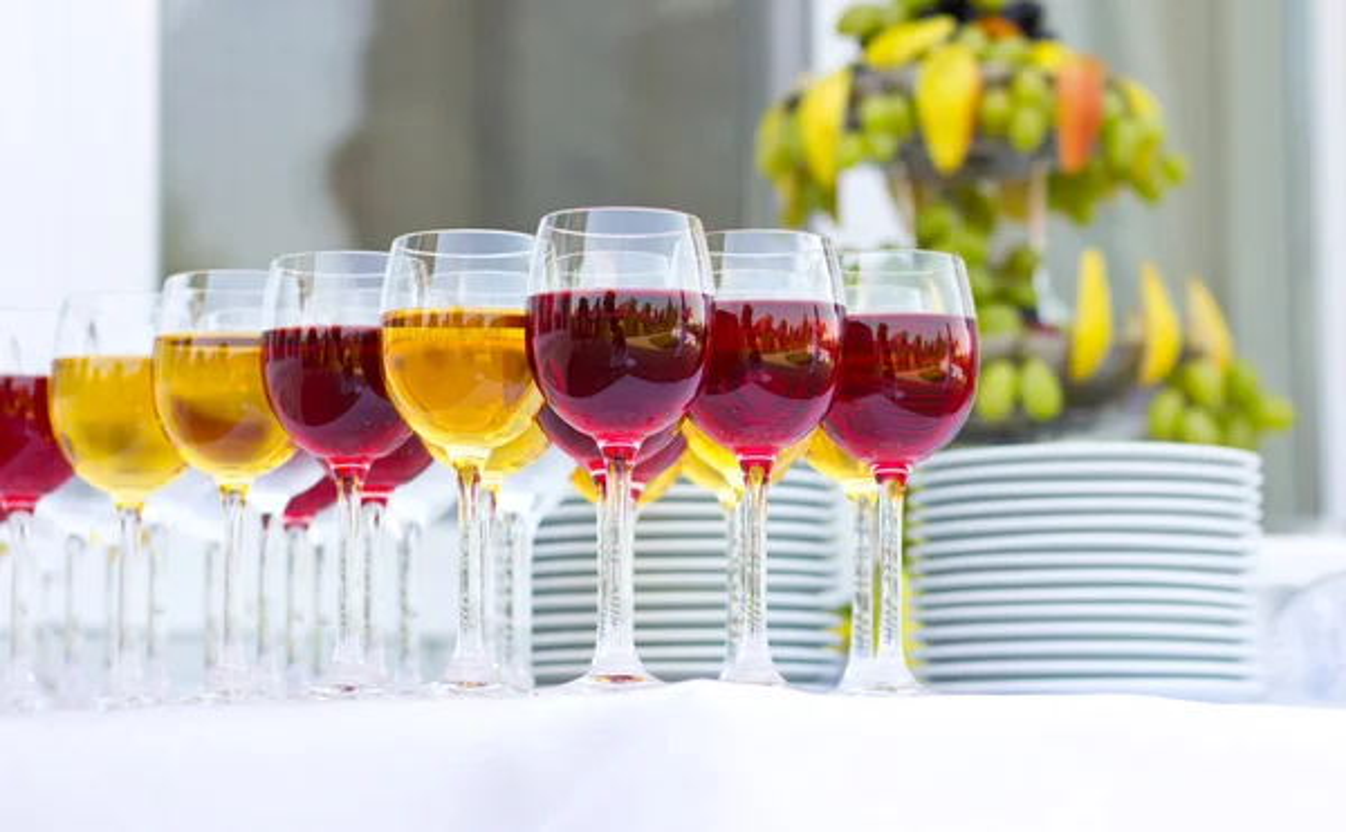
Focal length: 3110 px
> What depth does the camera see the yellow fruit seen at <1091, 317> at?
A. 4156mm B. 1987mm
B
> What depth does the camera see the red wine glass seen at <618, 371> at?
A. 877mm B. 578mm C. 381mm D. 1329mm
D
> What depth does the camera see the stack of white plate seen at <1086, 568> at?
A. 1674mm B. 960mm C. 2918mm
A
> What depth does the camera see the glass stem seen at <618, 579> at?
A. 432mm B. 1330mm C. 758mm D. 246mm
B
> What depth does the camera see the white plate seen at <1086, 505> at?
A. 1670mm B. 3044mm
A
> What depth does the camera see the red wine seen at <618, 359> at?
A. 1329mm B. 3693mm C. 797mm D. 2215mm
A
